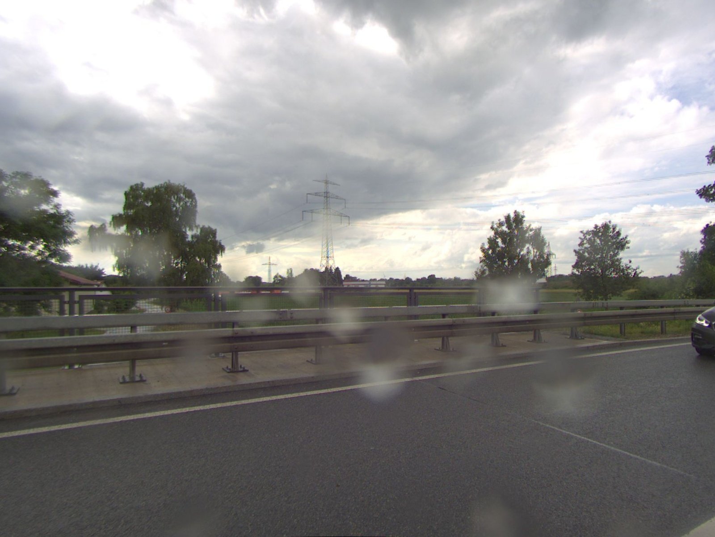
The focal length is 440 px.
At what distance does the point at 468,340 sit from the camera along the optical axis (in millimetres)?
9113

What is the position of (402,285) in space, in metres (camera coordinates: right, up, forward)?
(0.92, -0.34, 9.10)

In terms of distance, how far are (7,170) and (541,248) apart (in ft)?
124

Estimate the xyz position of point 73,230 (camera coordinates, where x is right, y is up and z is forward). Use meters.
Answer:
(-16.34, 2.08, 24.88)

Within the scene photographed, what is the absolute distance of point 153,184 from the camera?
44.0m

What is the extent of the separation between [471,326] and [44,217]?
69.8 ft

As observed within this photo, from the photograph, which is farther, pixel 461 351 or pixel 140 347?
pixel 461 351

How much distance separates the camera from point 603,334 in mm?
10312

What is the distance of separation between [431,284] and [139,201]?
138 ft

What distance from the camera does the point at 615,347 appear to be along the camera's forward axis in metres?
9.02

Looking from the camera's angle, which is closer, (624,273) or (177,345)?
(177,345)

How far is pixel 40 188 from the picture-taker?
67.8ft

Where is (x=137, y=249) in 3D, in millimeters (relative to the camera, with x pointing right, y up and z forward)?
(-22414, 1792, 44362)

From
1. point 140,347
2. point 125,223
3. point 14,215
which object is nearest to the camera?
point 140,347

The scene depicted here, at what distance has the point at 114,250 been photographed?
42.7 meters

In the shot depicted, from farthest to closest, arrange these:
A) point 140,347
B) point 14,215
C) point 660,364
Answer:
point 14,215 > point 660,364 > point 140,347

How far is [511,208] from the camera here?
130 ft

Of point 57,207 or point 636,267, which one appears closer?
point 57,207

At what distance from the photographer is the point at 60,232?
21577 millimetres

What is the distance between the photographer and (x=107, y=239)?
4291 centimetres

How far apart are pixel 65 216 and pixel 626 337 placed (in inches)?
942

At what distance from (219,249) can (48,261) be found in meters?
26.4

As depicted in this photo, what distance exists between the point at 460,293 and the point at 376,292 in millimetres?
2352
